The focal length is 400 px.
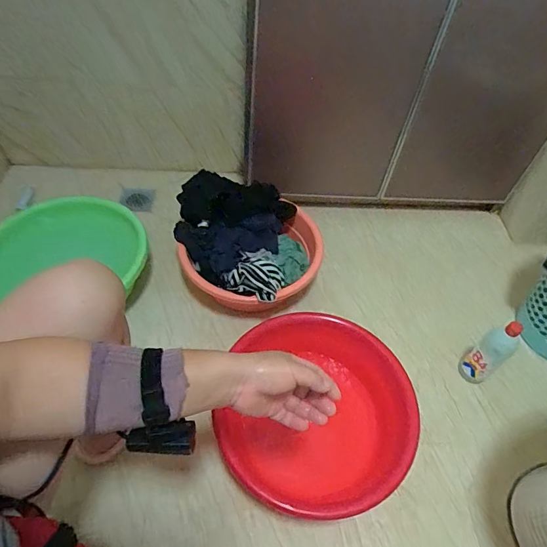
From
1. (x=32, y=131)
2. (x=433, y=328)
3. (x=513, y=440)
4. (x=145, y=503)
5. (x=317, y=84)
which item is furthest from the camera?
(x=32, y=131)

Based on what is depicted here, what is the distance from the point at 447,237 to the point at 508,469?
23.68 inches

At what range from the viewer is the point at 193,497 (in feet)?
2.38

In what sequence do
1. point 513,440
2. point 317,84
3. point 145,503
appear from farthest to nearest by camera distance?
point 317,84 → point 513,440 → point 145,503

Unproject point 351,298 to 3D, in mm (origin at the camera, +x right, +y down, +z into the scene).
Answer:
(199, 64, 1024)

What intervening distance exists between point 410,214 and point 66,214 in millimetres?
932

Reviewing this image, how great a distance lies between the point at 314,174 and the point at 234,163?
263mm

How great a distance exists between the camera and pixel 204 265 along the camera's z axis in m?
0.92

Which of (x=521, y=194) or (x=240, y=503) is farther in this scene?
(x=521, y=194)

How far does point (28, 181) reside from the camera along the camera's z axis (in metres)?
1.28

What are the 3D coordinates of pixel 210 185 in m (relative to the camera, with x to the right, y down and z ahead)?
(-0.154, -0.218, 0.996)

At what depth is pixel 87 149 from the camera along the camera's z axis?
127.5 centimetres

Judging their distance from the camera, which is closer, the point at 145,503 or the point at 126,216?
the point at 145,503

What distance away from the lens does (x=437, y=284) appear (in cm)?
104.4

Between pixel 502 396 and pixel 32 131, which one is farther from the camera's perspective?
pixel 32 131

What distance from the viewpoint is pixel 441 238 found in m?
1.14

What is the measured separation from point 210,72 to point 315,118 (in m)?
0.33

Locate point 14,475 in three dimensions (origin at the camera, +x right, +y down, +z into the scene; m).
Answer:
(-0.270, 0.211, 0.422)

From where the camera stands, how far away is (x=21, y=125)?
120.8cm

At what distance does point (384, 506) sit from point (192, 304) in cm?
60.4

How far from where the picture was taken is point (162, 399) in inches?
15.63

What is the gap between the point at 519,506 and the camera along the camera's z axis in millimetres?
719

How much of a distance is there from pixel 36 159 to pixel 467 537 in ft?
4.86
